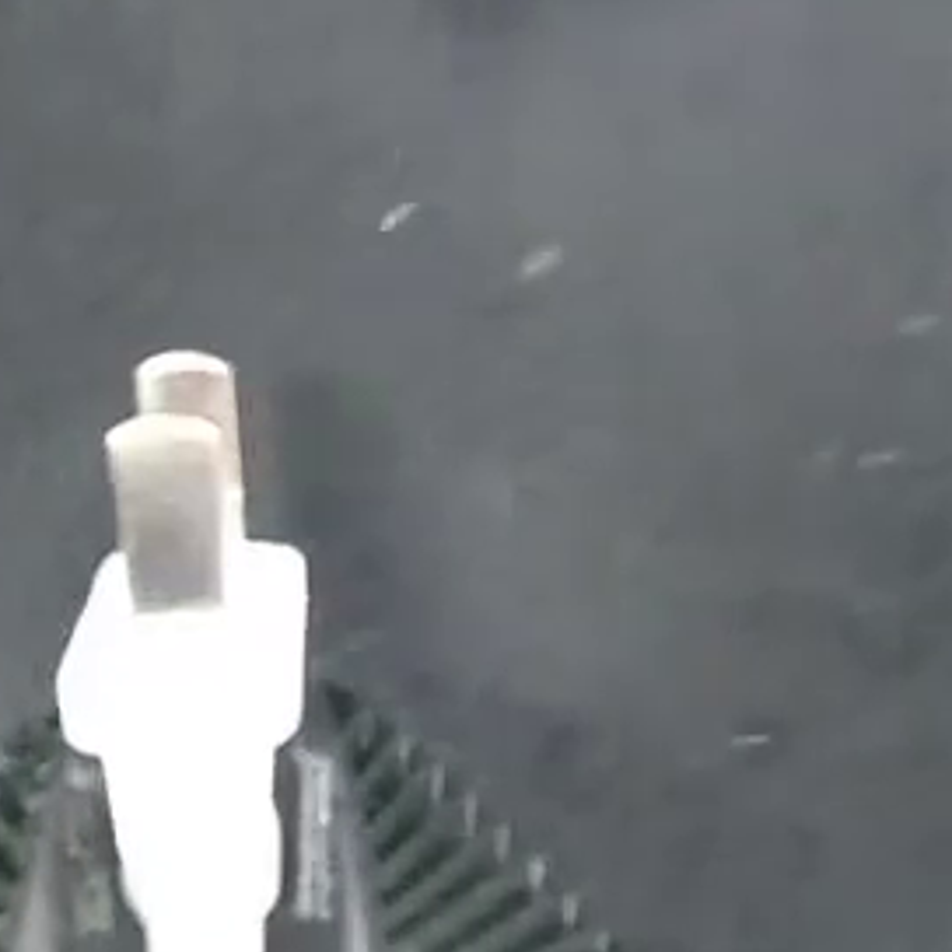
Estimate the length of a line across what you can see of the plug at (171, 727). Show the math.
Actual size ≈ 1.7 cm
Edge pixels: (60, 712), (285, 743)
Apparent size = √((285 - 60)² + (743 - 712)²) = 227 px
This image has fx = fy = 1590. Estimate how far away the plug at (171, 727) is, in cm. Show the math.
Distance from the camera = focal length · actual size / apparent size = 1590 · 1.7 / 227 = 11.9 cm
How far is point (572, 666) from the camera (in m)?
0.13
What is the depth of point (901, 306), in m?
0.13
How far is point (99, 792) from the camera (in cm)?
11.4
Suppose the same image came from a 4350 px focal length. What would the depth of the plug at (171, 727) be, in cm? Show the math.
Distance from the camera = focal length · actual size / apparent size = 4350 · 1.7 / 227 = 32.6 cm
